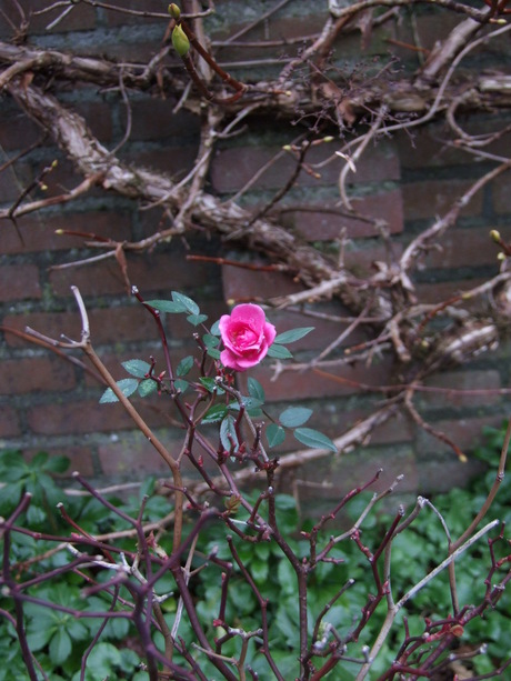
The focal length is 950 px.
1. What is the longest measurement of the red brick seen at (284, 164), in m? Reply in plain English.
Based on the photo, the length of the red brick seen at (284, 164) is estimated at 0.220 m.
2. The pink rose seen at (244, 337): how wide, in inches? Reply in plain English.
The true width of the pink rose seen at (244, 337) is 1.9 in.
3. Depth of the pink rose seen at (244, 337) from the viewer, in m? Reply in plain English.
The pink rose seen at (244, 337) appears at a camera distance of 0.693 m.
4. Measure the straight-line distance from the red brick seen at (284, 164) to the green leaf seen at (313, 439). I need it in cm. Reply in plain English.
The distance of the red brick seen at (284, 164) from the green leaf seen at (313, 439) is about 47.3 cm.
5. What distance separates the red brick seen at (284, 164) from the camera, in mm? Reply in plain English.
In this image, the depth of the red brick seen at (284, 164) is roughly 1119 mm.
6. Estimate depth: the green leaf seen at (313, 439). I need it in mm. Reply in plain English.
From the viewpoint of this photo, the green leaf seen at (313, 439) is 740 mm away.
